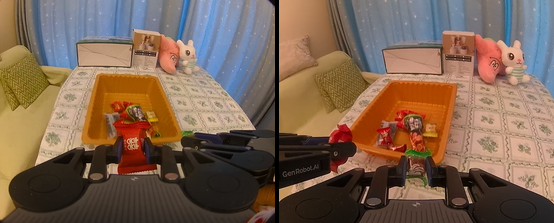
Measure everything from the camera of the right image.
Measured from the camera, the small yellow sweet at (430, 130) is 32.3 cm away.
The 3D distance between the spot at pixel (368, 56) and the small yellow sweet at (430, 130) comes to 123.4 cm.
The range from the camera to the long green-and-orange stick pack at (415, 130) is 31.5 cm.
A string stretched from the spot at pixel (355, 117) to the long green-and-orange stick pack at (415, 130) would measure 23.5 cm.
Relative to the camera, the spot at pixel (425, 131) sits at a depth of 32.5 cm.
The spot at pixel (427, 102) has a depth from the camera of 44.8 cm.
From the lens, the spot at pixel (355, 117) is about 44.1 cm away.
